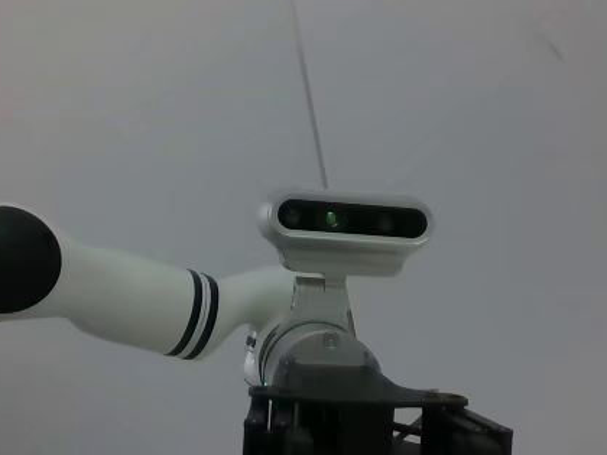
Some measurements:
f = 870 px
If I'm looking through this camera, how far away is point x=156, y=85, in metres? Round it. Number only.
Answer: 0.90
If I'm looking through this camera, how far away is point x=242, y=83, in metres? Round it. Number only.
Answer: 0.90
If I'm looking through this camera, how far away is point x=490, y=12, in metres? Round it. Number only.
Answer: 0.90
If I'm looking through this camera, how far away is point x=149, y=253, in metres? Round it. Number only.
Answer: 0.90
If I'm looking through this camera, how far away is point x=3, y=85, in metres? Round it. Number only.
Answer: 0.89
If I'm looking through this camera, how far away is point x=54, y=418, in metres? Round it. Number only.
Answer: 0.90
